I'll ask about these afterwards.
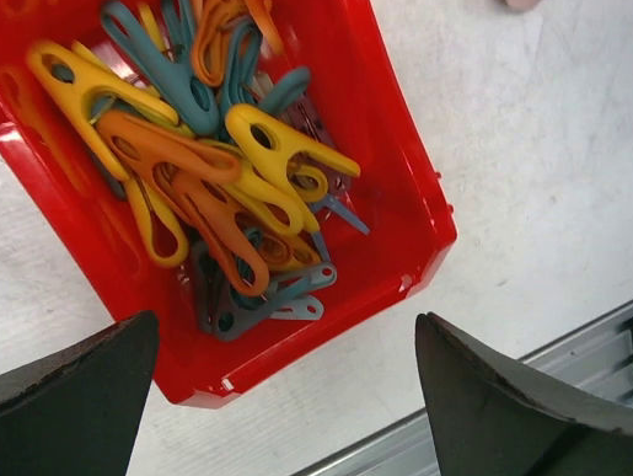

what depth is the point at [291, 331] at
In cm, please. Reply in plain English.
Roughly 21.5 centimeters.
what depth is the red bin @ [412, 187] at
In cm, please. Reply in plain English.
Close to 17.8 centimeters.
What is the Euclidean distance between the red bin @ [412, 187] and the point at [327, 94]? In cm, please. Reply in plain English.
Straight line: 5.3 centimeters.
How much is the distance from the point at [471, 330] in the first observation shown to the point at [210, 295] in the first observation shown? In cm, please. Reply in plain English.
Best guess: 16.5 centimeters.
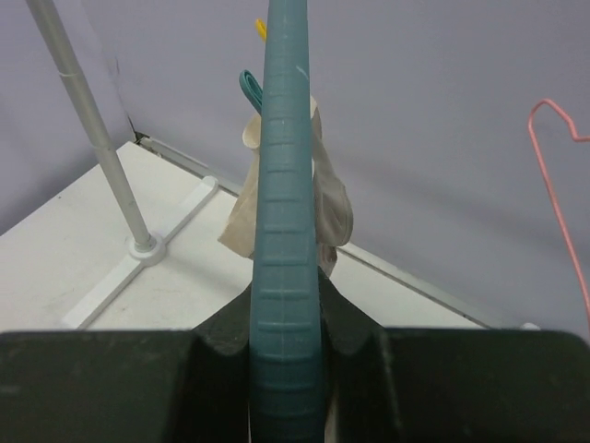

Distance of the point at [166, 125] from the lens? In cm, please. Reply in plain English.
About 74.5 centimeters.
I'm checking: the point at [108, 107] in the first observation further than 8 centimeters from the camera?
yes
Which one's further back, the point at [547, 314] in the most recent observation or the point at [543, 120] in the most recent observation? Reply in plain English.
Farther: the point at [547, 314] in the most recent observation
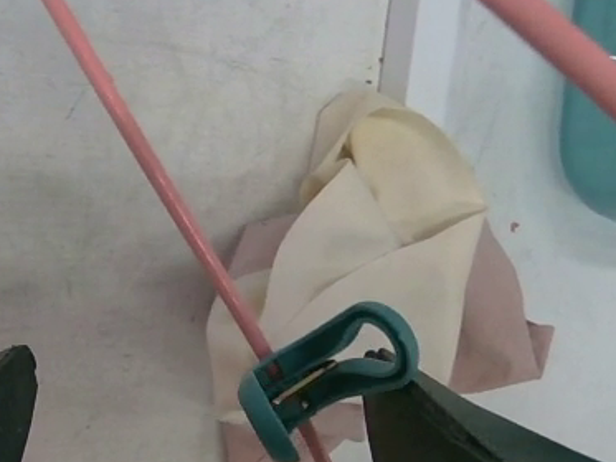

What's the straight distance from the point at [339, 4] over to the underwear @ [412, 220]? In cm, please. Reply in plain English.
Around 10.6 centimeters, point to point.
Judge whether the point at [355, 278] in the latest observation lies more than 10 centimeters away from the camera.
yes
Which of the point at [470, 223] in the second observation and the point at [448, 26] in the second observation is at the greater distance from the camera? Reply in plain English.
The point at [470, 223] in the second observation is the more distant one.
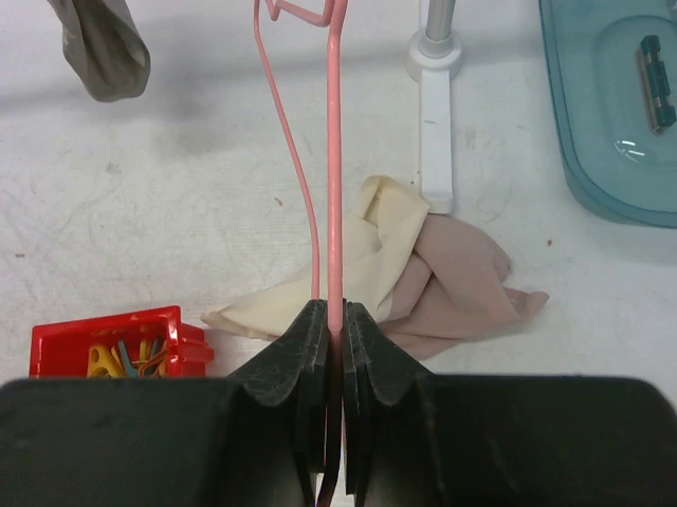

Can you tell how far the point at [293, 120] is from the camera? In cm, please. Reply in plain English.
45.1 centimeters from the camera.
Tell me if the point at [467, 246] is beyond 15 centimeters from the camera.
yes
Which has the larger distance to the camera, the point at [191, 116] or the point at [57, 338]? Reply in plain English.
The point at [191, 116] sits farther back.
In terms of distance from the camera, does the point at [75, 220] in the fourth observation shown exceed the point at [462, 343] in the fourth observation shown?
yes
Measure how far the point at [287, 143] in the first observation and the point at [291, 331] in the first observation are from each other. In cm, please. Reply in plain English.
Close to 8.3 centimeters.
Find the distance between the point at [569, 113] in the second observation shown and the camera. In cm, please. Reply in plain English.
Its depth is about 34.3 centimeters.
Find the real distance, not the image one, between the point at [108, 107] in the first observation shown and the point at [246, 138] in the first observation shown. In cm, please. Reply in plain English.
That's roughly 5.5 centimeters.
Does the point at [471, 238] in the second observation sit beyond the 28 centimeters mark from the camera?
yes
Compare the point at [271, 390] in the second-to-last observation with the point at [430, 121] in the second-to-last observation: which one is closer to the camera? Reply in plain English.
That would be the point at [271, 390] in the second-to-last observation.
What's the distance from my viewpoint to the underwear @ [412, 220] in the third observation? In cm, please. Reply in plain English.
Estimated at 30.4 centimeters.
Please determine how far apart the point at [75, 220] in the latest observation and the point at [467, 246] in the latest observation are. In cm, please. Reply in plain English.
They're about 40.0 centimeters apart.
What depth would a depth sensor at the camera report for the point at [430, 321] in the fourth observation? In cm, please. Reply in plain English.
About 35.8 centimeters.
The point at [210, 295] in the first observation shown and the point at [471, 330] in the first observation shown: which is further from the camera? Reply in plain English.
Probably the point at [471, 330] in the first observation shown.
